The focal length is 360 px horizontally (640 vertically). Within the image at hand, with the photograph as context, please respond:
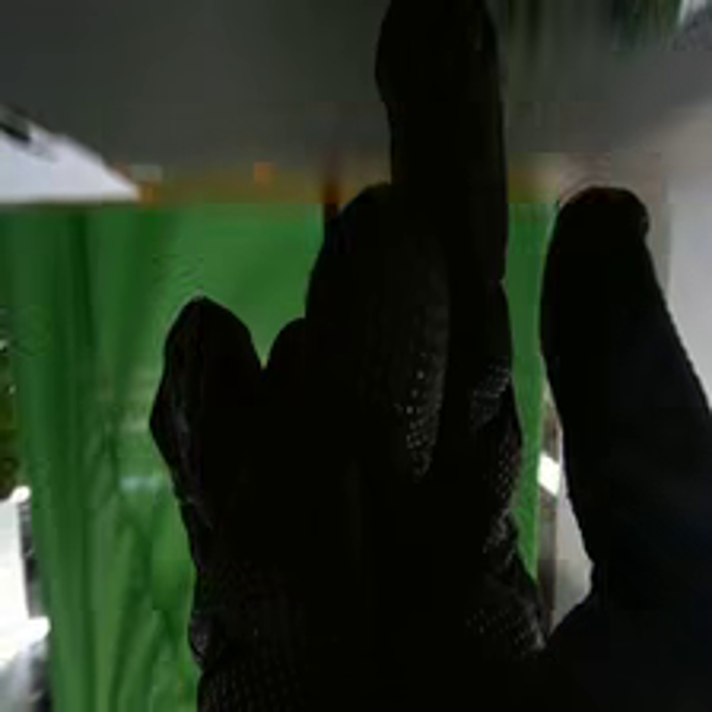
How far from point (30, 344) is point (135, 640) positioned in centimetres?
65.7

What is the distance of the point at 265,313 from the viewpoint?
1.240m

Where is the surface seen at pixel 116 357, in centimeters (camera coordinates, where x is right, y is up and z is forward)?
(-79.6, -0.8, 116.5)

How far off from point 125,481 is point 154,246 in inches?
18.19

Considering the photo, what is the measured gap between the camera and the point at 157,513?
124.2cm

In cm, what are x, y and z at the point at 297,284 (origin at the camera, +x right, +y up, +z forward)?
(-21.7, 13.5, 125.5)

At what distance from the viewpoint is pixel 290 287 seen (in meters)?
1.251

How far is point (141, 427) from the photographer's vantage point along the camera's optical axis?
120.3cm

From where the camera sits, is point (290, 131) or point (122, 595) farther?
point (122, 595)

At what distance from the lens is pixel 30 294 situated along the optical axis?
112.7 cm

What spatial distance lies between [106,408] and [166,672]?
0.584 metres

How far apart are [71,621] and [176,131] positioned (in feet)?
4.762

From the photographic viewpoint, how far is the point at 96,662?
1.254 meters

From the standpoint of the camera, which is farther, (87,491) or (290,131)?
(87,491)

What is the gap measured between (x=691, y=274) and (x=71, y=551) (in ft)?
9.620

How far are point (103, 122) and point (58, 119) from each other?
0.023 m

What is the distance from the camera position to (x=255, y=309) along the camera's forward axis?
1.233 m

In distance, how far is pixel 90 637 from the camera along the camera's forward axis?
1245mm

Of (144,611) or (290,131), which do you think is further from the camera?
(144,611)

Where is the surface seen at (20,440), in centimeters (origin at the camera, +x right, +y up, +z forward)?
(-109.1, -15.7, 114.7)

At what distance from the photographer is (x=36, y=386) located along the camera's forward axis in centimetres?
114.5
